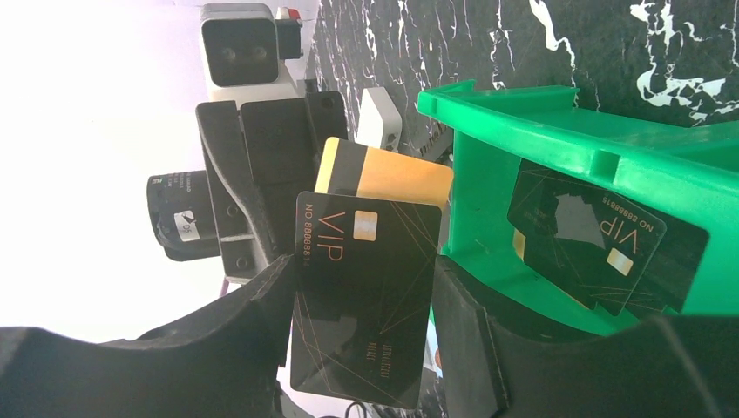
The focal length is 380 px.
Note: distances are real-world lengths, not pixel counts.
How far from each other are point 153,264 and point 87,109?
0.41 meters

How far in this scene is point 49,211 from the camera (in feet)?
2.81

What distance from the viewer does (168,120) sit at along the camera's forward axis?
3.097 ft

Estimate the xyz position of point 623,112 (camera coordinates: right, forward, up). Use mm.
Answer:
(112, 165, 44)

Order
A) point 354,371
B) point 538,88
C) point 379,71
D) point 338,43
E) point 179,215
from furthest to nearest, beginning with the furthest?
point 338,43 > point 379,71 > point 179,215 > point 538,88 > point 354,371

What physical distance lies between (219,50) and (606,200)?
0.22 meters

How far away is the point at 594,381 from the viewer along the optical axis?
46 millimetres

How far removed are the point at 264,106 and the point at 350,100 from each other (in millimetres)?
366

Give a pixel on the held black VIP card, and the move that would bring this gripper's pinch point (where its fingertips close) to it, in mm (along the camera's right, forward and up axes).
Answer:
(366,331), offset (0, 0, -28)

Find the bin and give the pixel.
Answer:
[523, 121]

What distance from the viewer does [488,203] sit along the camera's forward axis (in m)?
0.24

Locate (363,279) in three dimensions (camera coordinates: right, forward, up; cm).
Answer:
(-0.2, 14.3, -2.5)

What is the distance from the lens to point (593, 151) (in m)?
0.09

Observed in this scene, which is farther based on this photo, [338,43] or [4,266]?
[4,266]

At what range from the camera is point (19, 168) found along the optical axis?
2.776 ft

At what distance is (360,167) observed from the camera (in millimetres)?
141

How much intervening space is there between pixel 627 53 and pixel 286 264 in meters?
0.17

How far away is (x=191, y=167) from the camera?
3.115ft

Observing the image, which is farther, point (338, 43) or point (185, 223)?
point (338, 43)
